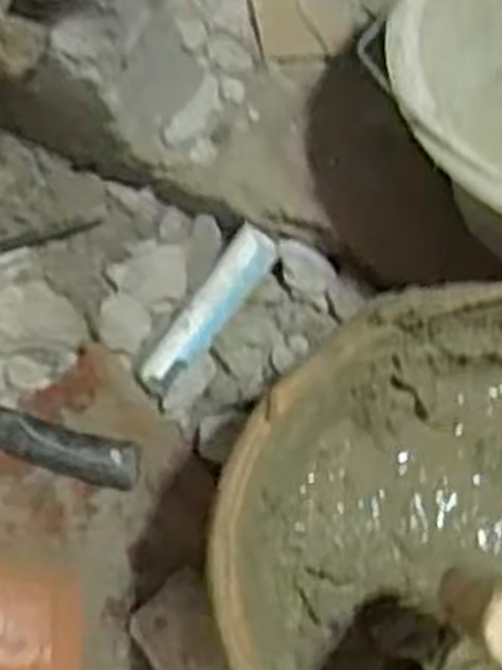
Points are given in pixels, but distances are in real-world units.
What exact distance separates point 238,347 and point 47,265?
155 mm

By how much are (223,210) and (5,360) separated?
0.617ft

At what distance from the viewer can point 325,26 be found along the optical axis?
0.805m

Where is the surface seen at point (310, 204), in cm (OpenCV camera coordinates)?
(4.2, -9.1, 78.0)

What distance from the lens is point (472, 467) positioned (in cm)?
65.3

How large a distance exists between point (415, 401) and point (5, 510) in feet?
1.011

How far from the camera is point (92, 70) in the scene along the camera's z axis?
0.695 meters

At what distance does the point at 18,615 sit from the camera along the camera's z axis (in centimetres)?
52.6

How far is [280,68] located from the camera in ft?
2.648

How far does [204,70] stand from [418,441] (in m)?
0.317

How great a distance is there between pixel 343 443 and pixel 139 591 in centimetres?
21.0

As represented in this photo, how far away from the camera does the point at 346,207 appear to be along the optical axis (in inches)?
32.84

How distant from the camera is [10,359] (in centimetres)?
82.2

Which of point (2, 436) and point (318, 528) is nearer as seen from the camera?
point (318, 528)

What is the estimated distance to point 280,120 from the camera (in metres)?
0.792

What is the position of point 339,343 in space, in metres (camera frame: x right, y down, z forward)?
(0.049, 0.004, 0.617)

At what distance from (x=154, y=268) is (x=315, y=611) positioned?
11.52 inches

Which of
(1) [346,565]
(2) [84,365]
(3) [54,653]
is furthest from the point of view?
(2) [84,365]

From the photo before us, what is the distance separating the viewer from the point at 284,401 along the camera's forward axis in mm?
610

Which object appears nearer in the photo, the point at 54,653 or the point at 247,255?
the point at 54,653

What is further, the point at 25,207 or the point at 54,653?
the point at 25,207

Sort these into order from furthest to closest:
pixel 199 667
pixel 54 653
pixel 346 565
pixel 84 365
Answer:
1. pixel 84 365
2. pixel 199 667
3. pixel 346 565
4. pixel 54 653

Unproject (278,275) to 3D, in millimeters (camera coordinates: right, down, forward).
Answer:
(20, -43, 809)
